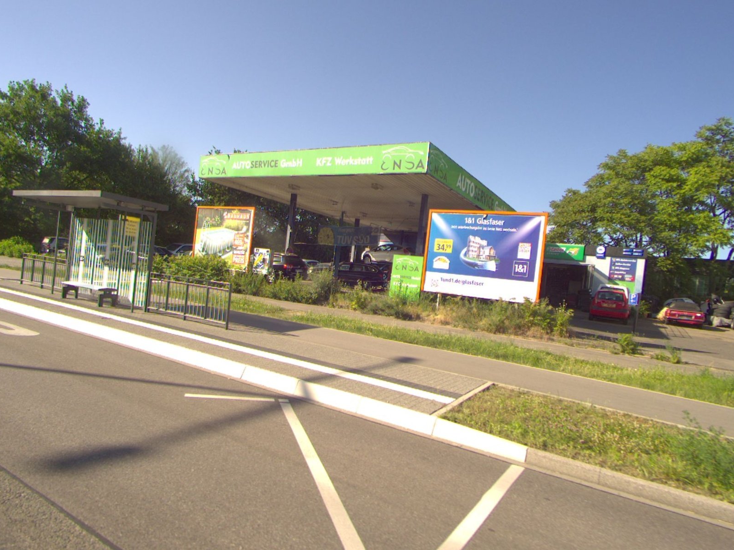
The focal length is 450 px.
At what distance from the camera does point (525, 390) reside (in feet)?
22.4

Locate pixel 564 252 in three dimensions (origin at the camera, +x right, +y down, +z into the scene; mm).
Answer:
(13434, -1433, 30866)

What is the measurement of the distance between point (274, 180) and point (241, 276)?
17.9 feet

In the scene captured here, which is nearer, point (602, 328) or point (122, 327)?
point (122, 327)

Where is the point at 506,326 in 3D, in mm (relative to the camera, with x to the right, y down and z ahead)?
(4122, 1454, 13340)

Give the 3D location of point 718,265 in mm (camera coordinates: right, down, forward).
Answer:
(25702, -678, 33154)

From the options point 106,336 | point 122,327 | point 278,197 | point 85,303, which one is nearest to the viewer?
point 106,336

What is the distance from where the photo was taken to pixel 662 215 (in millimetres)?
33443

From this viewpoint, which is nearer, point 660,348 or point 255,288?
point 660,348

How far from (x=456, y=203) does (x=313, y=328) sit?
13.1 m

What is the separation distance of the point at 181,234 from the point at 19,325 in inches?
1413

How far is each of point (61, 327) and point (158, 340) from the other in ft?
9.29

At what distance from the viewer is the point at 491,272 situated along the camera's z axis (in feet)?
47.3

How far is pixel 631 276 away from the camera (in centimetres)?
2882

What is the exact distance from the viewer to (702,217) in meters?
32.0

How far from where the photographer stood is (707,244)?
117ft

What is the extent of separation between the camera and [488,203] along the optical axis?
22.3 m

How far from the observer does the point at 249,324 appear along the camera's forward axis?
10957 millimetres

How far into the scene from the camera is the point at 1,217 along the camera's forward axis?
36.6 m

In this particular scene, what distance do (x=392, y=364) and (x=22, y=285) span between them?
536 inches

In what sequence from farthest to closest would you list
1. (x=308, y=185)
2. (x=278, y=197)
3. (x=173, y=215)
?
1. (x=173, y=215)
2. (x=278, y=197)
3. (x=308, y=185)

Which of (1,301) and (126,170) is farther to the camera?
(126,170)

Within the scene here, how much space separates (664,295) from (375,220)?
902 inches
